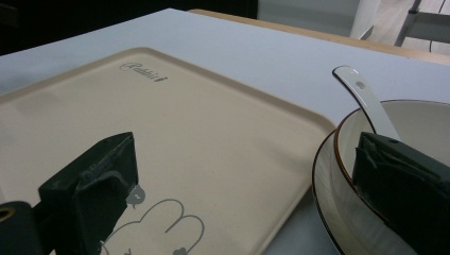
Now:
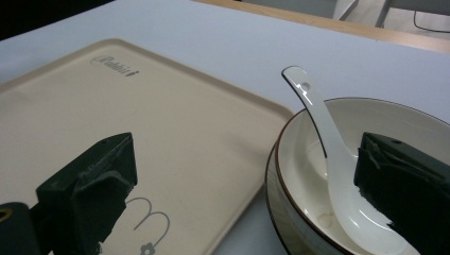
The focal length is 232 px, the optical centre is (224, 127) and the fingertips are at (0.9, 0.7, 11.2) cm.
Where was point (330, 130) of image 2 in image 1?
[388, 131]
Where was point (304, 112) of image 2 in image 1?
[359, 111]
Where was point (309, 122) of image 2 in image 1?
[365, 122]
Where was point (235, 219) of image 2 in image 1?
[278, 227]
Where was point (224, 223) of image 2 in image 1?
[265, 231]
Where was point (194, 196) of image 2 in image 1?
[230, 200]
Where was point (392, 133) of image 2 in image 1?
out of view
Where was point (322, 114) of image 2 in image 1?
[378, 114]
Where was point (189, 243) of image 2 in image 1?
[227, 251]
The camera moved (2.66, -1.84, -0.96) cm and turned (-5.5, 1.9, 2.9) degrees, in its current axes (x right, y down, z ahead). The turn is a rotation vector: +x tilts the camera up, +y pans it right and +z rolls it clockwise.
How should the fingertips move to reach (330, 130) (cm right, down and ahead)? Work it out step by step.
Same point in image 1: (388, 131)
Lens distortion: small
Without the rotation = (388, 131) rotated by (5.5, -1.9, -2.9) degrees = (377, 101)
Shift in x = 377 - 330 = 47 px
Pixels from centre = 377 - 224 = 153 px
Depth = (focal length * move right - pixels from centre * move ahead) / shift = (232 * 2.66 - 153 * (-0.96)) / 47 = (617.12 - (-146.88)) / 47 = 764 / 47 = 16.3 cm
Right of the camera = (x - centre x) * depth / focal length = (330 - 224) * 16.3 / 232 = 7.4 cm
Down from the camera = (y - centre y) * depth / focal length = (130 - 127) * 16.3 / 232 = 0.2 cm
Offset = (right, down, depth) - fingertips = (7.4, 0.2, 16.3) - (0.9, 0.7, 11.2) = (6.5, -0.5, 5.1) cm
Is that point where the fingertips would close? no
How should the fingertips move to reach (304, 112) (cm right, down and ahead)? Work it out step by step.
Same point in image 1: (359, 111)
Lens distortion: small
Without the rotation = (359, 111) rotated by (5.5, -1.9, -2.9) degrees = (349, 82)
Shift in x = 349 - 304 = 45 px
Pixels from centre = 349 - 224 = 125 px
Depth = (focal length * move right - pixels from centre * move ahead) / shift = (232 * 2.66 - 125 * (-0.96)) / 45 = (617.12 - (-120)) / 45 = 737.12 / 45 = 16.4 cm
Right of the camera = (x - centre x) * depth / focal length = (304 - 224) * 16.4 / 232 = 5.7 cm
Down from the camera = (y - centre y) * depth / focal length = (112 - 127) * 16.4 / 232 = -1.1 cm
Offset = (right, down, depth) - fingertips = (5.7, -1.1, 16.4) - (0.9, 0.7, 11.2) = (4.8, -1.8, 5.2) cm
Is that point where the fingertips would close? no
